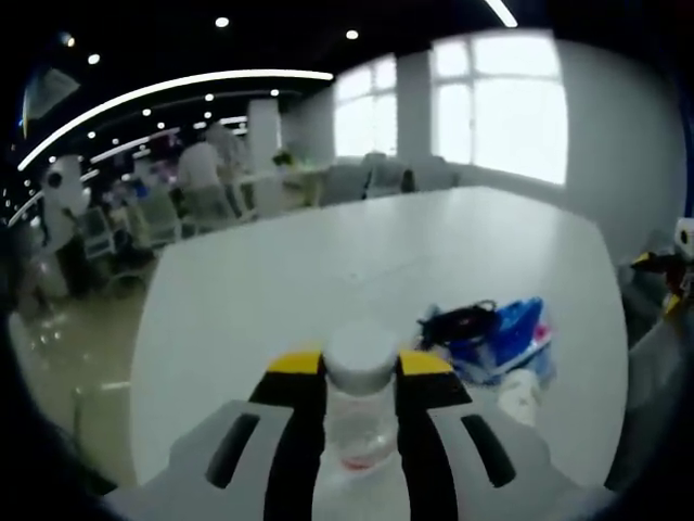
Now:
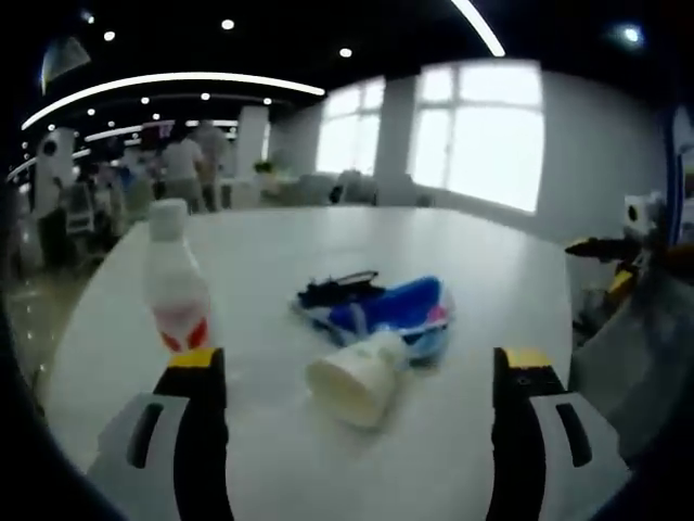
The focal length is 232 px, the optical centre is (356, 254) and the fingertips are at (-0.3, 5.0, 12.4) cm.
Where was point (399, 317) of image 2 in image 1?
[514, 342]
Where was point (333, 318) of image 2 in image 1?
[455, 354]
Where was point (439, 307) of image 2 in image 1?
[541, 324]
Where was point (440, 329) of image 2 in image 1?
[546, 345]
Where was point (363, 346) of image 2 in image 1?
[519, 393]
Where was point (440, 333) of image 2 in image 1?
[548, 350]
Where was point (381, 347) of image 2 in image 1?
[530, 389]
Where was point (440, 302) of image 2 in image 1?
[541, 319]
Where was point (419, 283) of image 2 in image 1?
[527, 308]
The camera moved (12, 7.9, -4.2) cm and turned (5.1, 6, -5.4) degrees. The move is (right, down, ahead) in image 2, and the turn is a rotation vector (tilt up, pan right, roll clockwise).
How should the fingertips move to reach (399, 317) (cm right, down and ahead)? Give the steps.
Match in image 1: (514, 342)
Lens distortion: too large to triangulate
Depth ≈ 29.8 cm
Right of the camera ≈ 5.7 cm
Down from the camera ≈ 8.4 cm
Offset = (right, down, depth) - fingertips = (5.7, 8.4, 29.8) - (-0.3, 5.0, 12.4) = (6.0, 3.4, 17.4) cm
If I closed now, would that point be between the fingertips? no
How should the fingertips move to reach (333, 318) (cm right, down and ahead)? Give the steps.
Match in image 1: (455, 354)
Lens distortion: too large to triangulate
Depth ≈ 29.6 cm
Right of the camera ≈ -3.1 cm
Down from the camera ≈ 8.4 cm
Offset = (right, down, depth) - fingertips = (-3.1, 8.4, 29.6) - (-0.3, 5.0, 12.4) = (-2.8, 3.4, 17.2) cm
If I closed now, would that point be between the fingertips? no
